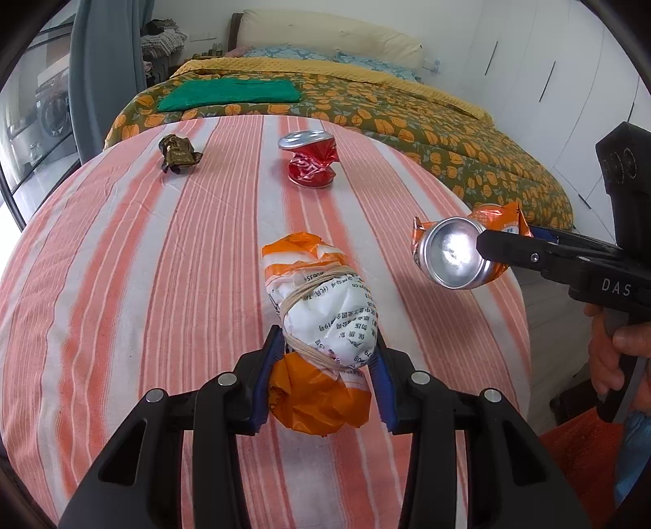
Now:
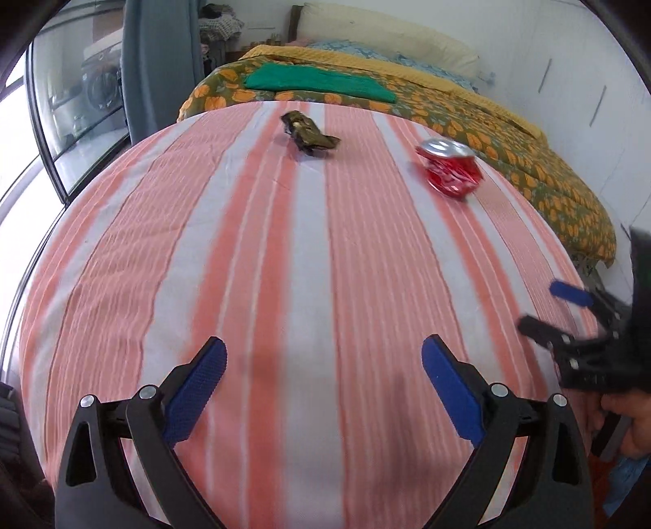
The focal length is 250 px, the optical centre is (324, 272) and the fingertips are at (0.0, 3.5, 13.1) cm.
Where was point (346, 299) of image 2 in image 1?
[159, 302]
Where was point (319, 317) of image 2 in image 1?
[136, 318]
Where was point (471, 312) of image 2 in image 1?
[280, 301]
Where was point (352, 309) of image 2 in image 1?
[161, 311]
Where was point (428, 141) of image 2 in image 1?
[287, 136]
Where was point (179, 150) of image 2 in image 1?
[87, 186]
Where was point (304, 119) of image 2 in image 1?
[177, 140]
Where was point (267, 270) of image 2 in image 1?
[115, 280]
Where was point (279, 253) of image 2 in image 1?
[124, 267]
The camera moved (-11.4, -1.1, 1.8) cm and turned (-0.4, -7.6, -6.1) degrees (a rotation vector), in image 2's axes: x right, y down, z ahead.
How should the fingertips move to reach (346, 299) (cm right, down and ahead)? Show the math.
Same point in image 1: (159, 302)
Lens distortion: too large to triangulate
Depth by eye: about 15.0 cm
Right of the camera = (x - centre x) * depth / focal length = (346 - 324) * 15.0 / 250 = 1.3 cm
Down from the camera = (y - centre y) * depth / focal length = (299 - 272) * 15.0 / 250 = 1.6 cm
From the fingertips = (right, down, depth) - fingertips = (1.3, 1.6, 15.0) - (0.0, 3.5, 13.1) = (1.3, -1.9, 1.9) cm
Would the fingertips close on that exact spot? no
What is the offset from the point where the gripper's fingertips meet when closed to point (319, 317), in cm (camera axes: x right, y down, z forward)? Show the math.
Same point in image 1: (136, 318)
Lens distortion: too large to triangulate
Depth by eye: about 14.0 cm
Right of the camera = (x - centre x) * depth / focal length = (319 - 324) * 14.0 / 250 = -0.3 cm
Down from the camera = (y - centre y) * depth / focal length = (317 - 272) * 14.0 / 250 = 2.5 cm
From the fingertips = (right, down, depth) - fingertips = (-0.3, 2.5, 14.0) - (0.0, 3.5, 13.1) = (-0.3, -1.0, 0.9) cm
Would the fingertips close on that exact spot? maybe
